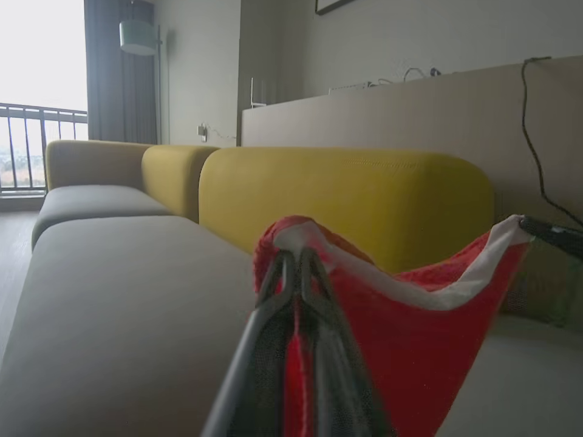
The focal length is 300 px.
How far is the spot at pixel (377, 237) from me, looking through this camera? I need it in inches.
I'd say 22.3 in.
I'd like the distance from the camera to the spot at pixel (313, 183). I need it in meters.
About 0.718 m.
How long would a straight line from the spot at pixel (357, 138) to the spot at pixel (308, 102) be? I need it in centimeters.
Around 31.7 cm.
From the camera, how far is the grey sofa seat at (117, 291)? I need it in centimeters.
59.3 cm or so.
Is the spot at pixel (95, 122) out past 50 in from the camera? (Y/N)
Y
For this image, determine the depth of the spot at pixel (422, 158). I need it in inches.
It's roughly 22.1 in from the lens.
